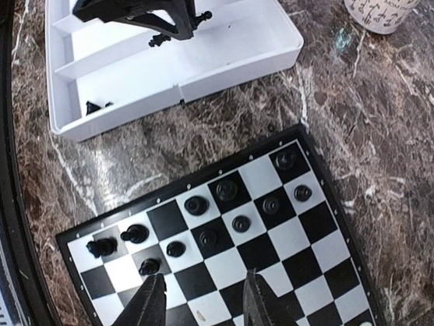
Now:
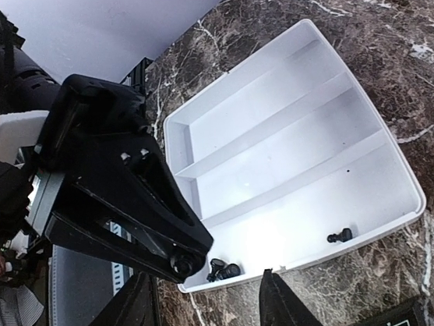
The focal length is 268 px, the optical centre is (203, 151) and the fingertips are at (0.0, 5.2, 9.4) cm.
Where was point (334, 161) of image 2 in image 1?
[218, 14]
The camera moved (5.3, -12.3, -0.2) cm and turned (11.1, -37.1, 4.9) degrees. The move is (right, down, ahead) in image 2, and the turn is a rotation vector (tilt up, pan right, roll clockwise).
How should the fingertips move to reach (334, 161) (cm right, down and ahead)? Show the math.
Match in image 1: (218, 14)
Lens distortion: too large to triangulate
Estimated depth ≈ 23.8 cm
Right of the camera ≈ 12.7 cm
Down from the camera ≈ 1.0 cm
Offset = (right, down, depth) - fingertips = (12.7, 1.0, 23.8) - (0.0, 5.2, 9.4) = (12.7, -4.2, 14.4) cm
Would the fingertips close on that exact spot? no
